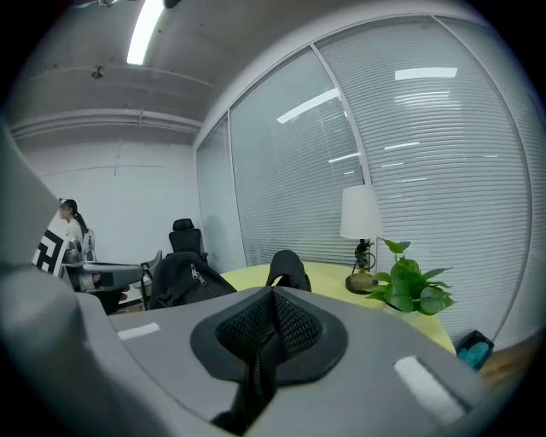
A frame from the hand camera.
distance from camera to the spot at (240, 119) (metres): 1.162
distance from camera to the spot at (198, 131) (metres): 1.945
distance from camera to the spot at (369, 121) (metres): 0.500
